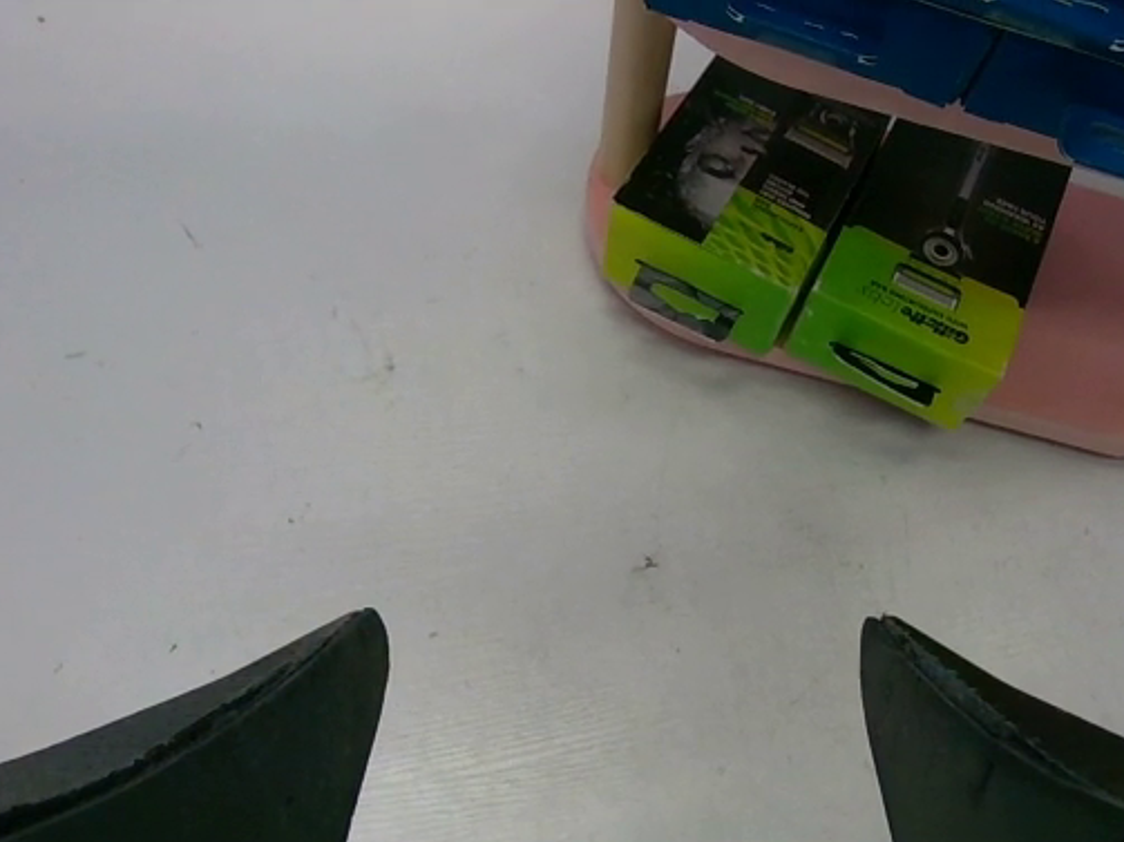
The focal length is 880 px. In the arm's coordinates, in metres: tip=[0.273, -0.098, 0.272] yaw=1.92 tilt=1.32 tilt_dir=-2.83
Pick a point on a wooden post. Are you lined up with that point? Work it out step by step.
Wooden post: at (644, 36)
Where the gripper would land if it went straight down: (562, 810)
Gap right in the image ≈ 0.012 m
Gap up in the image ≈ 0.318 m
Image right, in the arm's axes = (cos(yaw), sin(yaw)) = (cos(1.92), sin(1.92)) = (-0.342, 0.940)
Image up, in the arm's axes = (-sin(yaw), cos(yaw)) = (-0.940, -0.342)
Move = gap right × image right + gap up × image up = 0.012 × (-0.342, 0.940) + 0.318 × (-0.940, -0.342) = (-0.303, -0.097) m
Goal = tip + move = (0.273, -0.098) + (-0.303, -0.097) = (-0.030, -0.195) m
Distance to move = √((-0.303)² + (-0.097)²) = 0.318 m
Lined up (within 0.02 m)? 0.318 ≥ 0.02, so no
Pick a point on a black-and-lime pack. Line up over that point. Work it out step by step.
Black-and-lime pack: at (729, 211)
Where the gripper would land if it went straight down: (562, 810)
Gap right in the image ≈ 0.059 m
Gap up in the image ≈ 0.261 m
Image right, in the arm's axes = (cos(yaw), sin(yaw)) = (cos(1.92), sin(1.92)) = (-0.342, 0.940)
Image up, in the arm's axes = (-sin(yaw), cos(yaw)) = (-0.940, -0.342)
Move = gap right × image right + gap up × image up = 0.059 × (-0.342, 0.940) + 0.261 × (-0.940, -0.342) = (-0.266, -0.034) m
Goal = tip + move = (0.273, -0.098) + (-0.266, -0.034) = (0.007, -0.132) m
Distance to move = √((-0.266)² + (-0.034)²) = 0.268 m
Lined up to begin with (within 0.02 m)? 0.268 ≥ 0.02, so no
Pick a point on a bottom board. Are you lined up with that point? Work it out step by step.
Bottom board: at (1116, 374)
Where the gripper would land if it went straight down: (562, 810)
Gap right in the image ≈ 0.289 m
Gap up in the image ≈ 0.234 m
Image right, in the arm's axes = (cos(yaw), sin(yaw)) = (cos(1.92), sin(1.92)) = (-0.342, 0.940)
Image up, in the arm's axes = (-sin(yaw), cos(yaw)) = (-0.940, -0.342)
Move = gap right × image right + gap up × image up = 0.289 × (-0.342, 0.940) + 0.234 × (-0.940, -0.342) = (-0.319, 0.192) m
Goal = tip + move = (0.273, -0.098) + (-0.319, 0.192) = (-0.046, 0.094) m
Distance to move = √((-0.319)² + 0.192²) = 0.372 m
Lined up (within 0.02 m)? 0.372 ≥ 0.02, so no
